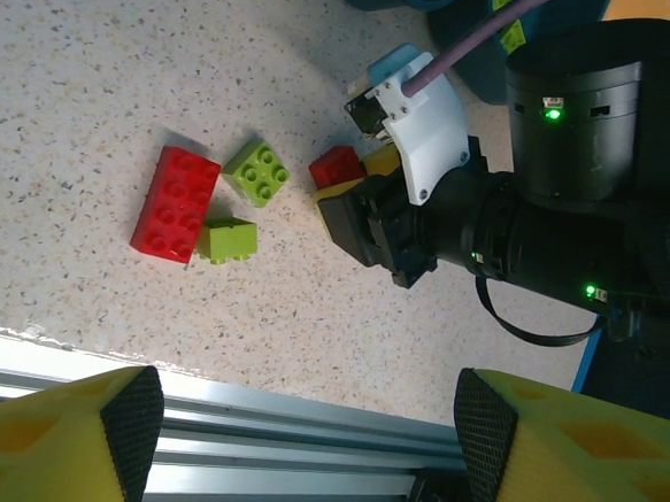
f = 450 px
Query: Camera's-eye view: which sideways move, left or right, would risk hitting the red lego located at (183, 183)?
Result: left
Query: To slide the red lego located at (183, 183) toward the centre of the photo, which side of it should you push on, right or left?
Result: left
